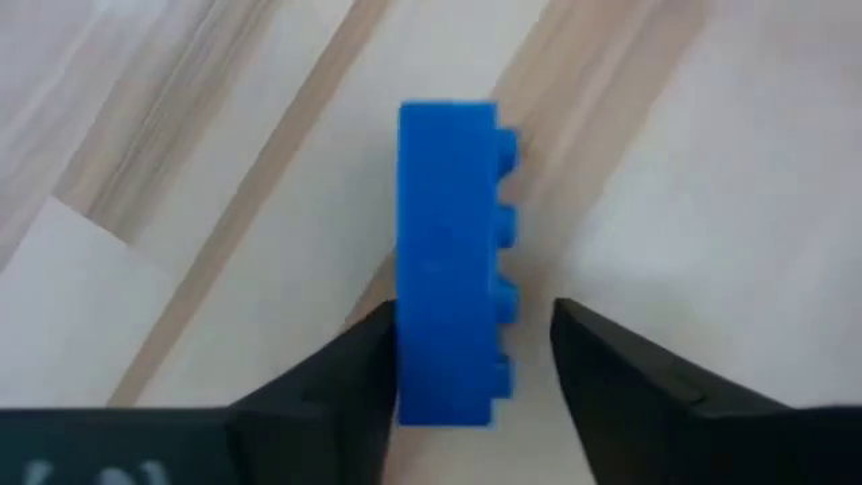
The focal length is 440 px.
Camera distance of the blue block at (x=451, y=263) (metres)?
0.085 m
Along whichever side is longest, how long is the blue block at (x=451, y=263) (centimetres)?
6.4 cm
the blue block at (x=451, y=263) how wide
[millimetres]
20 mm
